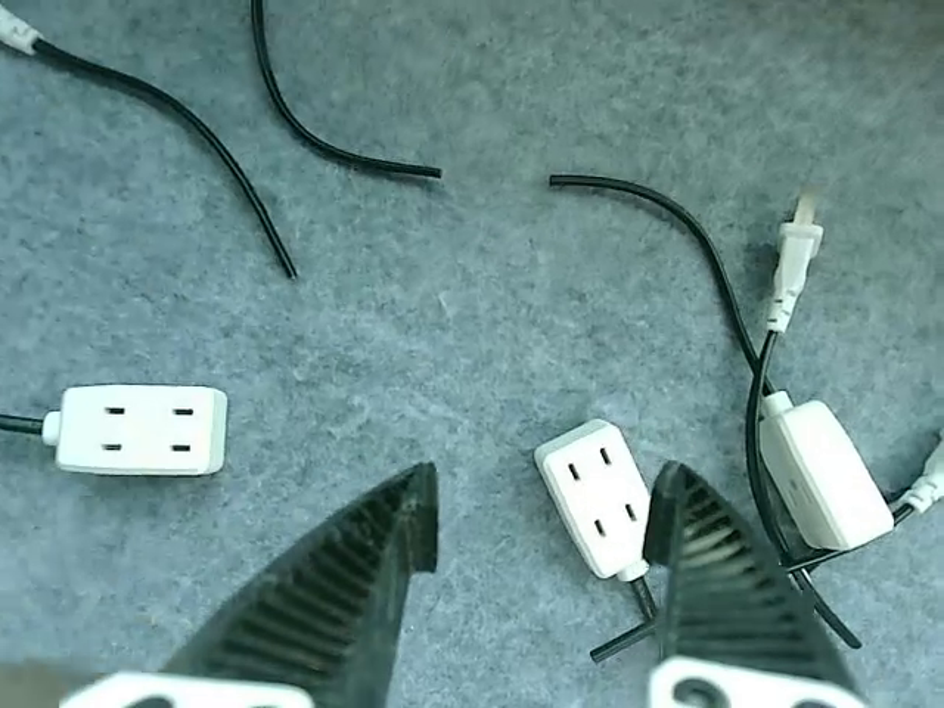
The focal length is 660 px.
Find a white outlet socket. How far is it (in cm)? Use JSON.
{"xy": [596, 497], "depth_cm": 23.6}
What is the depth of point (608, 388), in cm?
25.9
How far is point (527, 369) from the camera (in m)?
0.257
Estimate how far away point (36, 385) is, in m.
0.246
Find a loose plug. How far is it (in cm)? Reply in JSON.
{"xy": [798, 250], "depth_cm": 24.7}
